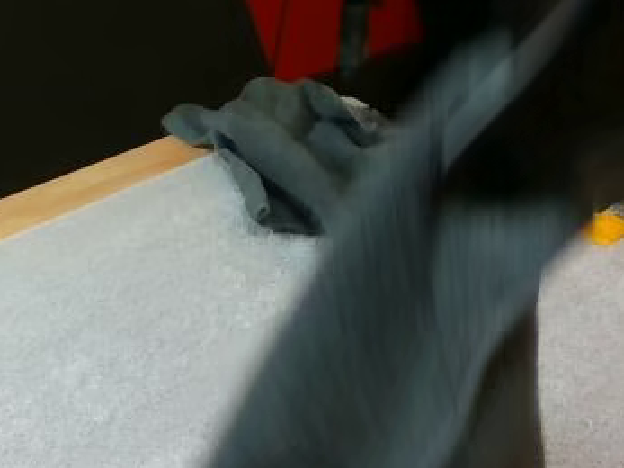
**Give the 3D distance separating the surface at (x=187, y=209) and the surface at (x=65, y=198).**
roughly 3.4 in

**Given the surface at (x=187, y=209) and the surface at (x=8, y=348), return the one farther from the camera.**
The surface at (x=187, y=209), by depth.

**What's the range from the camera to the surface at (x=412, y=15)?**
About 71.9 in from the camera.

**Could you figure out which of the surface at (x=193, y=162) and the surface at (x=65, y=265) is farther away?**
The surface at (x=193, y=162), I'd say.

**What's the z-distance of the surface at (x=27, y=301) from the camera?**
I'd estimate 25.8 in.

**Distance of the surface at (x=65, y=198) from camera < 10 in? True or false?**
False.

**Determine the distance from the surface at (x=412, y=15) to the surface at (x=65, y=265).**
48.5 in or so.

